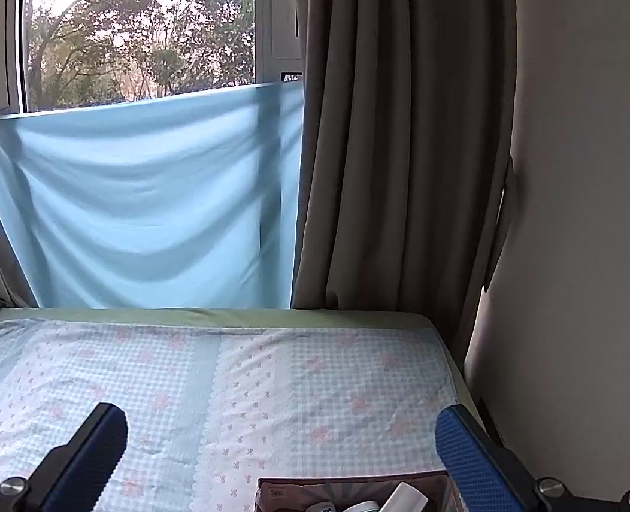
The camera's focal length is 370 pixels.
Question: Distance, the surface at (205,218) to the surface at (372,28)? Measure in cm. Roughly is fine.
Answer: They're about 75 cm apart.

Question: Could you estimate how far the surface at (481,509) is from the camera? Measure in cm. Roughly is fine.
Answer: The camera is 8 cm from the surface at (481,509).

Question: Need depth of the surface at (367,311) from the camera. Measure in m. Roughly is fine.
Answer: Around 1.05 m.

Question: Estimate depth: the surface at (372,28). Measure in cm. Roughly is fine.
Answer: Maybe 65 cm.

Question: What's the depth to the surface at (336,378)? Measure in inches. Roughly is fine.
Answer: Maybe 32 in.

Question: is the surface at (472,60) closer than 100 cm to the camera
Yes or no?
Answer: yes

